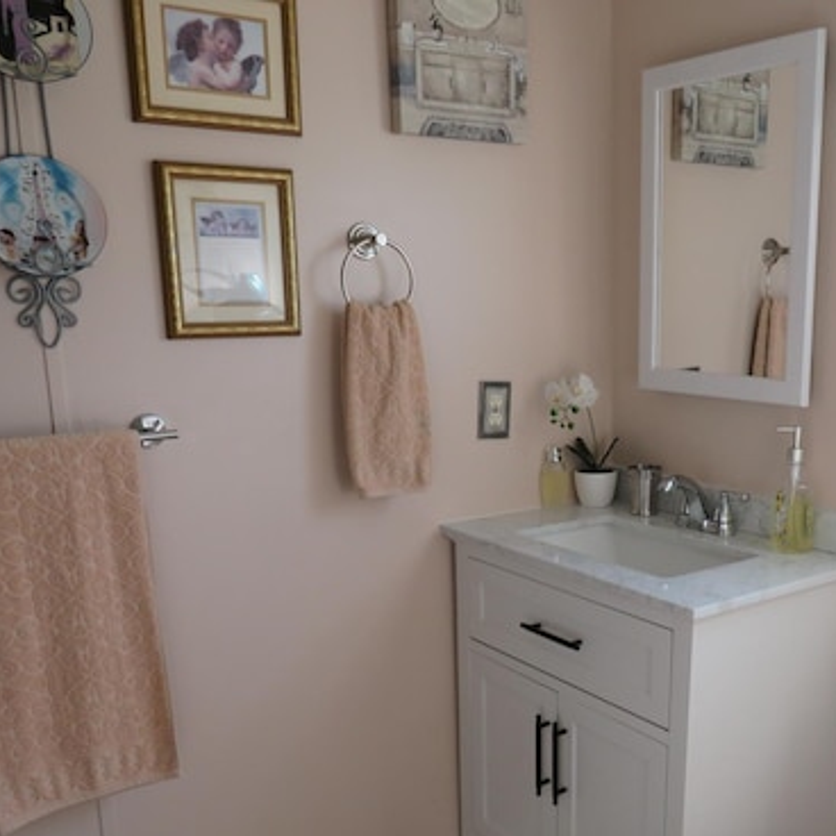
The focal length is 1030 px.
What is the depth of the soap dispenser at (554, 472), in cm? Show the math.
Edge pixels: (551, 443), (557, 508)
True size ≈ 16.0 cm
Size in the image = √((557 − 551)² + (508 − 443)²) = 65 px
Depth = focal length × true size / size in the image = 1030 × 16.0 / 65 = 253.5 cm
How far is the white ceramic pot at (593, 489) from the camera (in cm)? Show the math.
Edge pixels: (573, 483), (617, 483)
True size ≈ 10.9 cm
Size in the image = 617 − 573 = 44 px
Depth = focal length × true size / size in the image = 1030 × 10.9 / 44 = 255.2 cm
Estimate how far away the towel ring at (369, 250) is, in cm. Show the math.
Edge pixels: (351, 225), (351, 302)
True size ≈ 15.9 cm
Size in the image = 302 − 225 = 77 px
Depth = focal length × true size / size in the image = 1030 × 15.9 / 77 = 212.7 cm
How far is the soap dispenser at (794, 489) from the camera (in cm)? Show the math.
Edge pixels: (793, 425), (793, 552)
True size ≈ 26.5 cm
Size in the image = 552 − 425 = 127 px
Depth = focal length × true size / size in the image = 1030 × 26.5 / 127 = 214.9 cm
